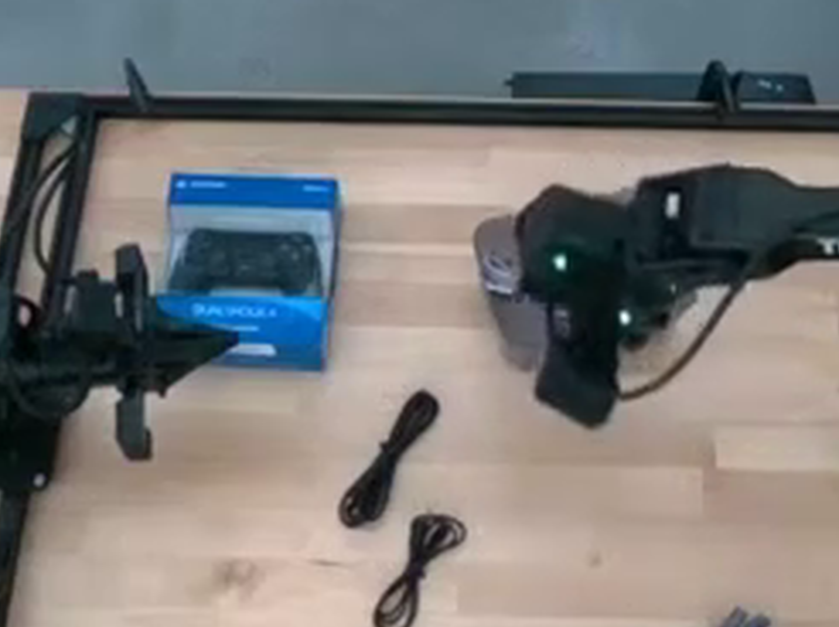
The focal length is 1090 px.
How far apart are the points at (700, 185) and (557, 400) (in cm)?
20.4
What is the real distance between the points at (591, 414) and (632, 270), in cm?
13.7
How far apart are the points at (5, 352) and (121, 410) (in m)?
0.096
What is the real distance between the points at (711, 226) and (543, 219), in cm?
12.1
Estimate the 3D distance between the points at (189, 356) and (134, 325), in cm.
5.4
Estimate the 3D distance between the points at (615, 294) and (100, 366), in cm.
40.9
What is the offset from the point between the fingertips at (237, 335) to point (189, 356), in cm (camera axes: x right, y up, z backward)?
-3.8, -1.7, 1.1
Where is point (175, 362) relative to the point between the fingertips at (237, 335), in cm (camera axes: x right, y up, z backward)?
-5.0, -2.3, 0.6
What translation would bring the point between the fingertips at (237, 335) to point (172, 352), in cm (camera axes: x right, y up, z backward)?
-4.7, -1.3, 2.8
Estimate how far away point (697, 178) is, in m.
0.726
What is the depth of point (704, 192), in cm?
71.8
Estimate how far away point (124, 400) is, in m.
0.846
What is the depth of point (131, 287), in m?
0.920
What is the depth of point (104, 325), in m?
0.828
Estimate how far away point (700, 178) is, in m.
0.724
